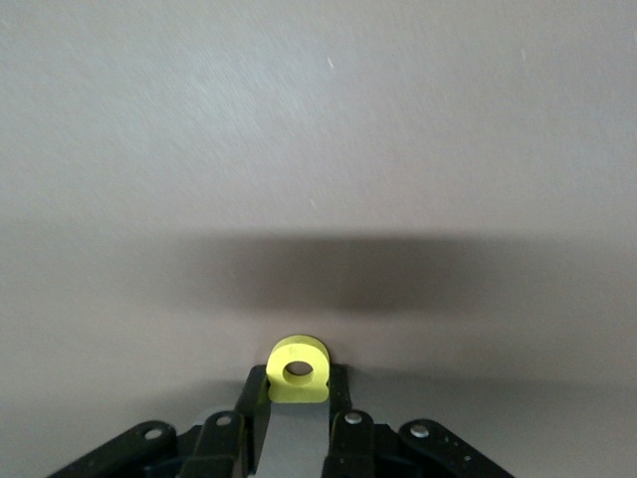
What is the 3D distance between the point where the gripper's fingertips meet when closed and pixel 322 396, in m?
0.018

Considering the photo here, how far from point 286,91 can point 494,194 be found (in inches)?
3.47

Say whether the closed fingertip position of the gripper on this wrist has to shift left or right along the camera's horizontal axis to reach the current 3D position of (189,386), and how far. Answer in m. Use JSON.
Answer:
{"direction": "left", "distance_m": 0.044}

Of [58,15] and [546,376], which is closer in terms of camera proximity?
[58,15]

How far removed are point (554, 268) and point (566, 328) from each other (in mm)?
26

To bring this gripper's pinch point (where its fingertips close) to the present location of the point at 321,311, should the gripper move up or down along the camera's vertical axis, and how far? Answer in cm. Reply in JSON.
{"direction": "up", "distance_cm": 3.5}

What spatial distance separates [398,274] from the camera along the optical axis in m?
0.153

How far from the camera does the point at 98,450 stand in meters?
0.101

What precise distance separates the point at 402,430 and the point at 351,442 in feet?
0.056

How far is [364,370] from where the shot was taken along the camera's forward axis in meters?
0.159

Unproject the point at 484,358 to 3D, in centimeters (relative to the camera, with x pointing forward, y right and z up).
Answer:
(15.9, 6.7, -4.7)

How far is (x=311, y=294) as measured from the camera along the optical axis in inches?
6.05

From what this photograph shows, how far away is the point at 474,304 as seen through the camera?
6.11 inches

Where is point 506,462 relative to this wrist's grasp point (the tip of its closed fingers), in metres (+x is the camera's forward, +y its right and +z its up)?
(0.002, 0.091, -0.033)

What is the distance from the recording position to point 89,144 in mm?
144

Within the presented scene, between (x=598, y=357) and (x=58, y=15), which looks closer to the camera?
(x=58, y=15)

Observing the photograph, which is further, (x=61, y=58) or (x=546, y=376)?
(x=546, y=376)

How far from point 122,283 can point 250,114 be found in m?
0.083

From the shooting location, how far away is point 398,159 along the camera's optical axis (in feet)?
0.479

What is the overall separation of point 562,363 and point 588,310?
0.025m

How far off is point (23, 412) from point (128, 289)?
71 mm

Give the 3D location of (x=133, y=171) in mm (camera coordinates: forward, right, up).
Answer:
(145, -71, 27)

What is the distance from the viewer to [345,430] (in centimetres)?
11.2

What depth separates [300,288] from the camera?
6.04 inches

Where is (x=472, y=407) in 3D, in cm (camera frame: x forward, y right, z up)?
(16.2, 6.4, -7.0)
